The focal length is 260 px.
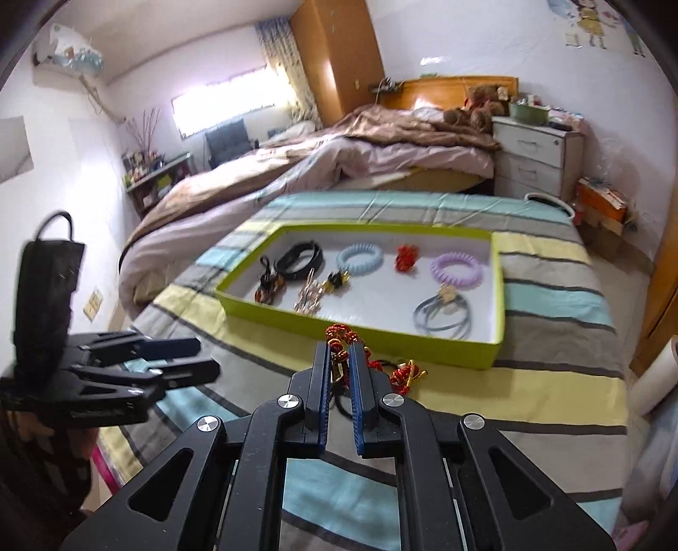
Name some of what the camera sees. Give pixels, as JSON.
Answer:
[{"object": "red-and-gold beaded bracelet", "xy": [339, 335]}]

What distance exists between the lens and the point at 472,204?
0.36 metres

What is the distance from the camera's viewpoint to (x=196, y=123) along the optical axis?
84.04 inches

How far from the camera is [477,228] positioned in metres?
0.31

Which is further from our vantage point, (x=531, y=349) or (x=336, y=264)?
(x=336, y=264)

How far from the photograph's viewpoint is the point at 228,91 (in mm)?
2097

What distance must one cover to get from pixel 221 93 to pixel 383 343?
313.3cm

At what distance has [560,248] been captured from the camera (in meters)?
0.24

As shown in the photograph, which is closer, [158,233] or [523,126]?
[158,233]

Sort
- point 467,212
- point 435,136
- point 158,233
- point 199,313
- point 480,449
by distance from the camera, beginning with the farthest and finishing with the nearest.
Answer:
point 435,136, point 158,233, point 467,212, point 199,313, point 480,449

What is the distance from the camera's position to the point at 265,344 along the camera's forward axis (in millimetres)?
235

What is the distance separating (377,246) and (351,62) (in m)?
2.48

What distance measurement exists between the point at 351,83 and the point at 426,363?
8.448 feet

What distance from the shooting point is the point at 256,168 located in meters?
1.26

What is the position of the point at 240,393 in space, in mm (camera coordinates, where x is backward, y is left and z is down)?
(-197, 81, 93)

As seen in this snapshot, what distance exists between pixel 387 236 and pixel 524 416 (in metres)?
0.24

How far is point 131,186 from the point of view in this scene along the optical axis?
180.1 centimetres

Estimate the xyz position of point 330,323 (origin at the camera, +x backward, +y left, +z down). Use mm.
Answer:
(-198, 5, 29)
